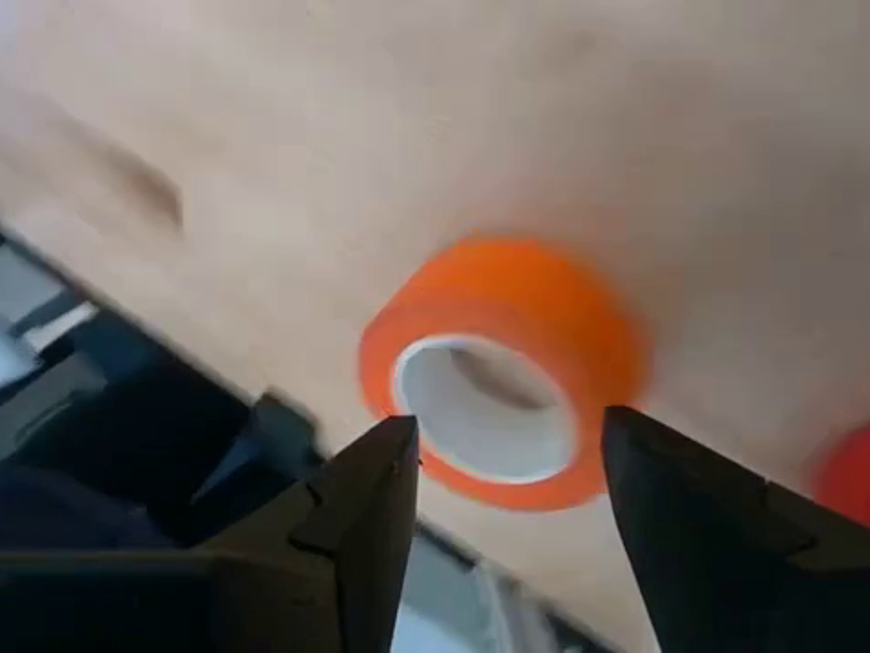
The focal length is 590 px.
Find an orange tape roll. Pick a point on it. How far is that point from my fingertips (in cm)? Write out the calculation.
Where the fingertips would meet: pixel (510, 431), depth ≈ 10.9 cm
Orange tape roll: pixel (501, 302), depth ≈ 11.2 cm
Forward = object depth − fingertip depth = 11.2 − 10.9 = 0.3 cm
Right of the fingertips ≈ -0.1 cm
Down from the fingertips ≈ -2.4 cm
Distance = √(forward² + right² + down²) = √(0.3² + (-0.1)² + (-2.4)²) = 2.4 cm
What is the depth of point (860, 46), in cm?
8.0
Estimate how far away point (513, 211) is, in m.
0.125
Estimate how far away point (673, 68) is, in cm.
9.3
